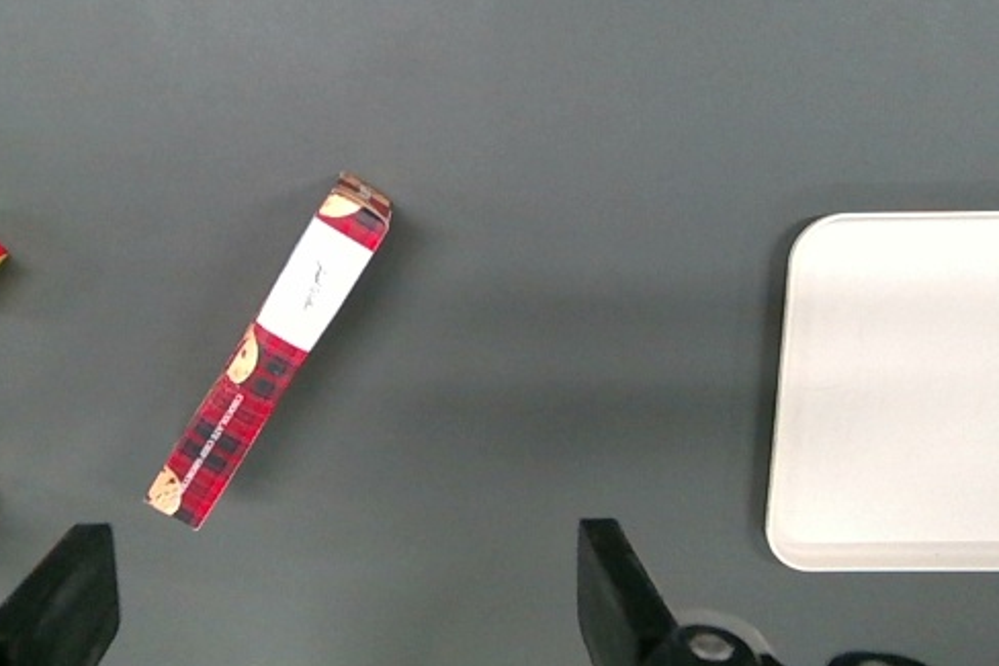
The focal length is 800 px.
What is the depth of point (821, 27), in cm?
51.0
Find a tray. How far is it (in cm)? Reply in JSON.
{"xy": [926, 382], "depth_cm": 55.7}
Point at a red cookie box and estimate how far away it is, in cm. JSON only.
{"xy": [271, 351], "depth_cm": 46.8}
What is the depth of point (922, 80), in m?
0.515
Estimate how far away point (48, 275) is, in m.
0.552
